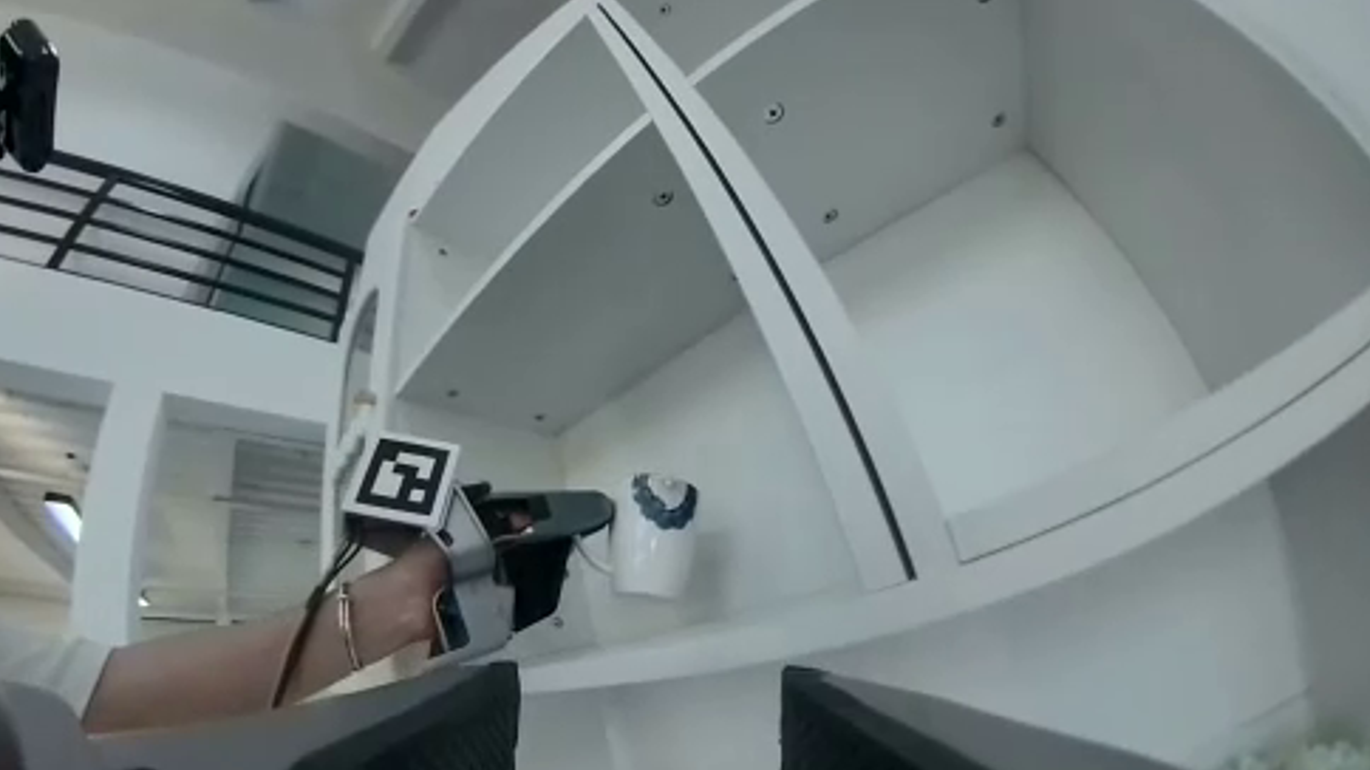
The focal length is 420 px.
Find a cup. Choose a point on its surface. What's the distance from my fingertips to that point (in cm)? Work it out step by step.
Where the fingertips would meet: at (625, 646), depth: about 10.7 cm
Cup: at (655, 539), depth: about 32.3 cm
Ahead = object depth - fingertip depth = 32.3 - 10.7 = 21.6 cm
Right of the fingertips: about 1.0 cm
Down from the fingertips: about 1.9 cm
Straight-line distance = sqrt(ahead^2 + right^2 + down^2) = sqrt(21.6^2 + 1.0^2 + 1.9^2) = 21.7 cm
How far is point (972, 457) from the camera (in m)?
0.303
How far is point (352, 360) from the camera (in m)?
0.636
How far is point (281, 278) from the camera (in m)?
1.848
